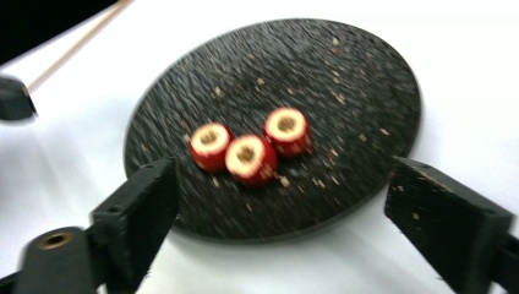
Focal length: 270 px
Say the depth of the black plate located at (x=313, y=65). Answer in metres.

0.214 metres.

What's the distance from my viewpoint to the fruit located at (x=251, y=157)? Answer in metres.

0.159 metres.

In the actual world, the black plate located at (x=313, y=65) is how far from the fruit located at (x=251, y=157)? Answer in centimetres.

10.3 centimetres.

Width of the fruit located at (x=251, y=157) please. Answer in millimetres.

32 millimetres.

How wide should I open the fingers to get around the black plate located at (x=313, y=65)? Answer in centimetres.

16.7 centimetres.

